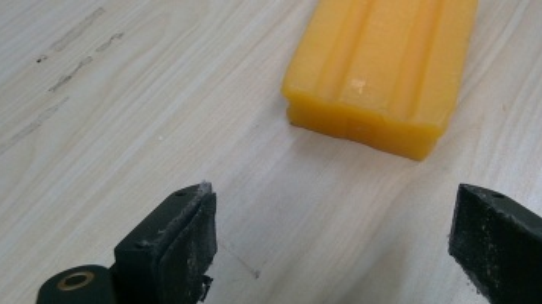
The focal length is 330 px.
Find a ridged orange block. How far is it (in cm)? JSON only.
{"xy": [372, 78], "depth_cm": 13.5}
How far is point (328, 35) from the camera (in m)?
0.14
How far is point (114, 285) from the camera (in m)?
0.07
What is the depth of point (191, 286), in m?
0.08
